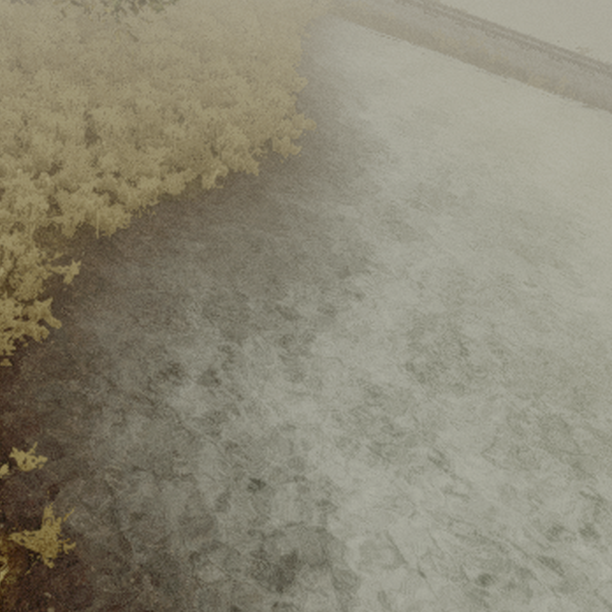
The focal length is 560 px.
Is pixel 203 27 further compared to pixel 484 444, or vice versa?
pixel 203 27

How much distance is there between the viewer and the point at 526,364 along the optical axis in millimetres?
9778

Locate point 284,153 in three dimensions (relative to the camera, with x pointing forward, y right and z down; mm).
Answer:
(11789, -494, -3308)

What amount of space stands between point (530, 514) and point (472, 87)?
17.2 metres

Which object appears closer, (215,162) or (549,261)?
(215,162)

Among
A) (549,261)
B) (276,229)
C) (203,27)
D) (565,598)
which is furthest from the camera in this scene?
(203,27)

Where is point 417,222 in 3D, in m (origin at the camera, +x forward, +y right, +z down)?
(11.82, 2.28, -1.80)

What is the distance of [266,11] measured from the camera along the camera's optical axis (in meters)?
17.4

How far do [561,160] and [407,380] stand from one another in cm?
1286

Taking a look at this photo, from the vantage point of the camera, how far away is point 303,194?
11008 mm

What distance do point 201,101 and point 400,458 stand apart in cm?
833

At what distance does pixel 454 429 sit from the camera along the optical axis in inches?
322

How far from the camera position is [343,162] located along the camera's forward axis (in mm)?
12559

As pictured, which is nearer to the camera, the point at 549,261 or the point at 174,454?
the point at 174,454

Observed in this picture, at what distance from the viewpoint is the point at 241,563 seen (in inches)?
231

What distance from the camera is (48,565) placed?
4.88 metres

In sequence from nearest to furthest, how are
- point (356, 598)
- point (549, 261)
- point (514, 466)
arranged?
point (356, 598), point (514, 466), point (549, 261)

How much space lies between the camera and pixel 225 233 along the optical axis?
931 cm

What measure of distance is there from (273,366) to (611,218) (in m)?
12.2

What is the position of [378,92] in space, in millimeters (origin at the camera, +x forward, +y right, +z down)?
(16743, 2193, -6567)

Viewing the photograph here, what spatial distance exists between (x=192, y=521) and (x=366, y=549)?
1.93 m
